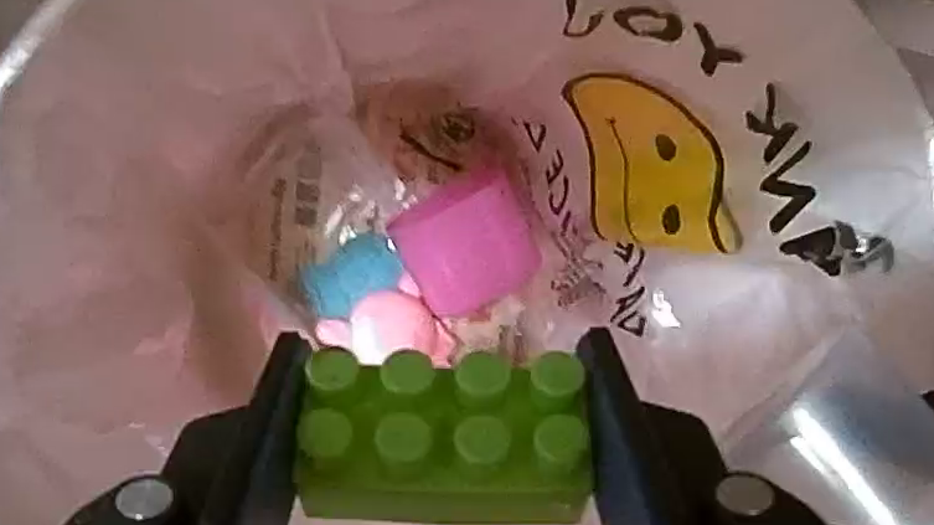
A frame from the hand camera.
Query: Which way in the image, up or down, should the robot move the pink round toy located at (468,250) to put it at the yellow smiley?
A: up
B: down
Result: A
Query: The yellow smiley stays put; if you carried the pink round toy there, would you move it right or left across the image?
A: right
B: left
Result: A
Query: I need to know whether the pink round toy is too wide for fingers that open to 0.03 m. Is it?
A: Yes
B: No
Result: A
